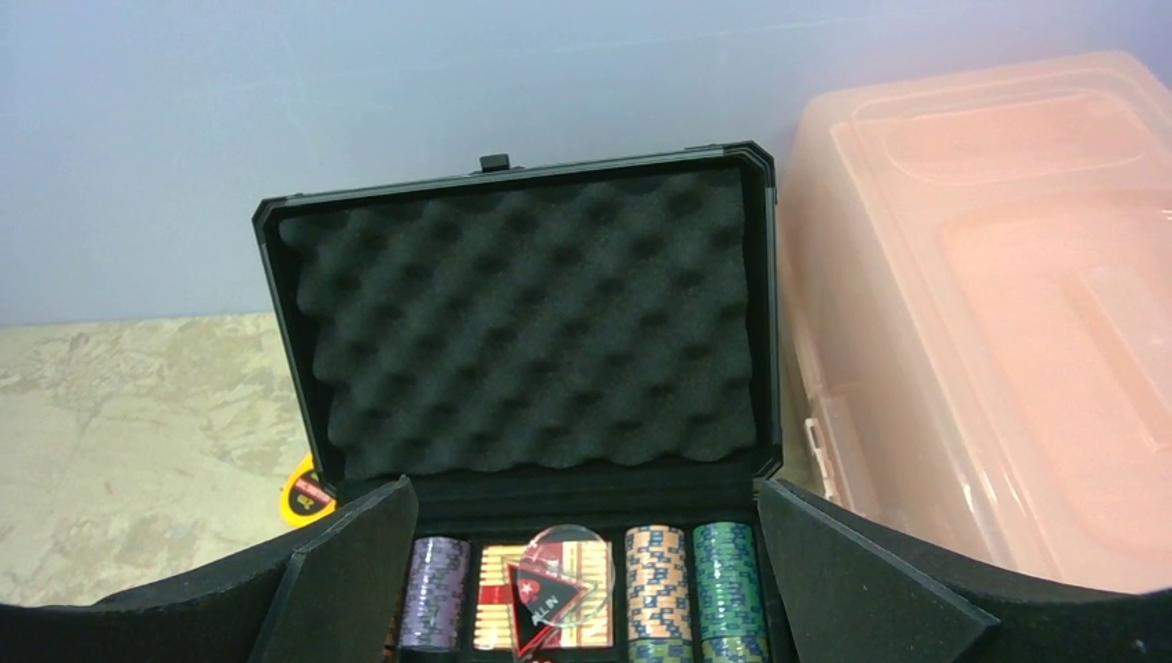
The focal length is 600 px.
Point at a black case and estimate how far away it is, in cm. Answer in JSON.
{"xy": [376, 254], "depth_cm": 38.7}
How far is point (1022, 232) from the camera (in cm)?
28.9
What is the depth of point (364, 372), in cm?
41.2
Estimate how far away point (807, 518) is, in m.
0.113
